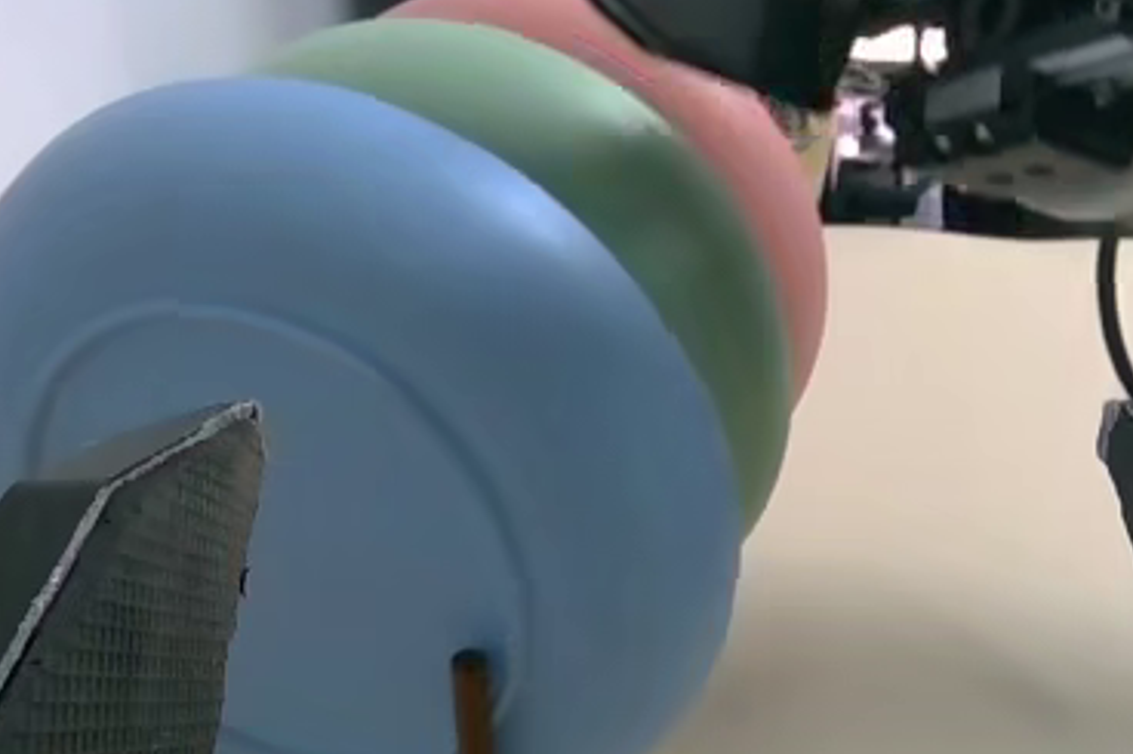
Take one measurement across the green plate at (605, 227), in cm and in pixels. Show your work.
True span ≈ 14.0 cm
Endpoints: (381, 20), (790, 398)
Apparent span = √((790 − 381)² + (398 − 20)²) = 557 px
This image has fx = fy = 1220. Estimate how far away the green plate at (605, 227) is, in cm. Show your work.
Depth = focal length × true span ÷ apparent span = 1220 × 14.0 ÷ 557 = 30.7 cm
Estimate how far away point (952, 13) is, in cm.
21.9
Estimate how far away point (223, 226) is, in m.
0.220
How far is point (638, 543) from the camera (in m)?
0.228
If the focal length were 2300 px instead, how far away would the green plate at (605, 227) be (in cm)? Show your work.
Depth = focal length × true span ÷ apparent span = 2300 × 14.0 ÷ 557 = 57.8 cm
